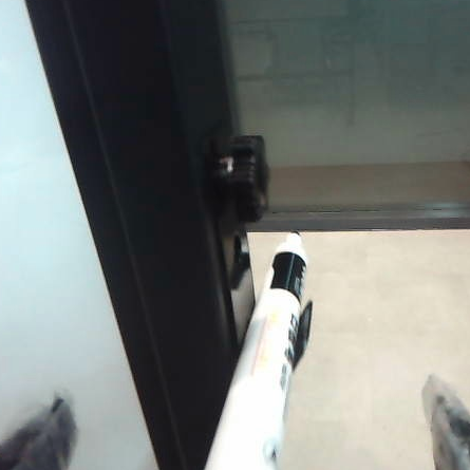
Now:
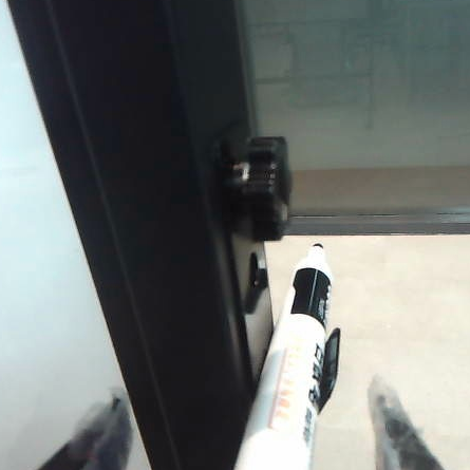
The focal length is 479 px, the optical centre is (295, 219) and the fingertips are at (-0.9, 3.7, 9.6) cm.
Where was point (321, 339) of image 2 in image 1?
[296, 310]
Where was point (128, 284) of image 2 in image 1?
[132, 260]
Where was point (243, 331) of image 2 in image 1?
[229, 304]
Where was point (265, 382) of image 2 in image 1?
[248, 343]
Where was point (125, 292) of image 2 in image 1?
[129, 267]
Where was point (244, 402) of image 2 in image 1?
[230, 361]
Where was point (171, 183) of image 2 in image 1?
[170, 173]
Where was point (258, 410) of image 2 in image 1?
[242, 365]
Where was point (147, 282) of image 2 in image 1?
[149, 258]
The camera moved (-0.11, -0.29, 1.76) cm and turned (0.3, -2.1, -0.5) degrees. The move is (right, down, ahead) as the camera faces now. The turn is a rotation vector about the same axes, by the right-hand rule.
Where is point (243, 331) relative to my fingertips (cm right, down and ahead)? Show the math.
In image 1: (229, 304)
Lens distortion: small
With the camera's turn undone = (229, 304) rotated by (-0.3, 2.1, 0.5) degrees = (246, 306)
Parallax in y = 306 - 331 = -25 px
Pixels from centre = 306 - 219 = 87 px
Depth = (focal length * move down - pixels from centre * move ahead) / parallax = (479 * (-0.29) - 87 * 1.76) / (-25) = (-138.91 - 153.12) / (-25) = -292.03 / (-25) = 11.7 cm
Right of the camera = (x - centre x) * depth / focal length = (243 - 295) * 11.7 / 479 = -1.3 cm
Down from the camera = (y - centre y) * depth / focal length = (331 - 219) * 11.7 / 479 = 2.7 cm
From the fingertips = (right, down, depth) - fingertips = (-1.3, 2.7, 11.7) - (-0.9, 3.7, 9.6) = (-0.4, -1.0, 2.1) cm
Would the fingertips close on that exact spot? no
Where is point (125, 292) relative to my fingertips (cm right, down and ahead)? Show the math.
In image 1: (129, 267)
Lens distortion: small
With the camera's turn undone = (129, 267) rotated by (-0.3, 2.1, 0.5) degrees = (148, 268)
Parallax in y = 268 - 292 = -24 px
Pixels from centre = 268 - 219 = 49 px
Depth = (focal length * move down - pixels from centre * move ahead) / parallax = (479 * (-0.29) - 49 * 1.76) / (-24) = (-138.91 - 86.24) / (-24) = -225.15 / (-24) = 9.4 cm
Right of the camera = (x - centre x) * depth / focal length = (125 - 295) * 9.4 / 479 = -3.3 cm
Down from the camera = (y - centre y) * depth / focal length = (292 - 219) * 9.4 / 479 = 1.4 cm
From the fingertips = (right, down, depth) - fingertips = (-3.3, 1.4, 9.4) - (-0.9, 3.7, 9.6) = (-2.4, -2.3, -0.2) cm
Would the fingertips close on that exact spot? no
